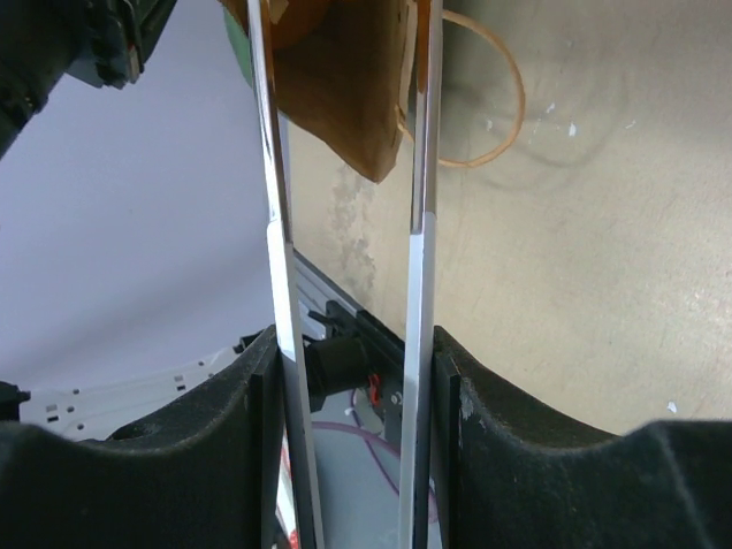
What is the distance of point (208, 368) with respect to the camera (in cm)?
48.8

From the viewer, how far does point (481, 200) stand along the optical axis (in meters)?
0.372

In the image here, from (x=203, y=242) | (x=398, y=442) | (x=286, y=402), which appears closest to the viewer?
(x=286, y=402)

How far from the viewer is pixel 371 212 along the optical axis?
20.87 inches

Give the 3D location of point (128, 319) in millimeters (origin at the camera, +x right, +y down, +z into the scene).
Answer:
(-355, 67, 736)

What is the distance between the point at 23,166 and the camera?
0.601 meters

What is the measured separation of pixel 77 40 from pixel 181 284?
0.540 m

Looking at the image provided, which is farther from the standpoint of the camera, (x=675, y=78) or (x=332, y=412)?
(x=332, y=412)

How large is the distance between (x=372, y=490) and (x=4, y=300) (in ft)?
1.789

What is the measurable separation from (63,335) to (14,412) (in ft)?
1.057

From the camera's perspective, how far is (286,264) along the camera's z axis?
0.125m

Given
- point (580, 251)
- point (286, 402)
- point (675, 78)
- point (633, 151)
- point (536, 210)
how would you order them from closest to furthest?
point (286, 402) < point (675, 78) < point (633, 151) < point (580, 251) < point (536, 210)

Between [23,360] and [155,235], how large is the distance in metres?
0.255

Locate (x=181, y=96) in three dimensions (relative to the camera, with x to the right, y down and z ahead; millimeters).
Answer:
(-244, -236, 655)

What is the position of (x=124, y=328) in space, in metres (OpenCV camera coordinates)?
(-0.361, 0.081, 0.738)

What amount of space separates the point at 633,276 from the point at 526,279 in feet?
0.265

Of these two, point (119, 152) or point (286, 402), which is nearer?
point (286, 402)

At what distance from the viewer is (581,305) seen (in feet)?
1.010

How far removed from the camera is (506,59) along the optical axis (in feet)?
1.074

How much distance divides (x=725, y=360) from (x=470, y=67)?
246mm

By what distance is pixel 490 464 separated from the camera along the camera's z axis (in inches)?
2.94

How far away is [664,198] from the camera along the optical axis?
251mm

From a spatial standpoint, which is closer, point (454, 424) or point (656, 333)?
point (454, 424)
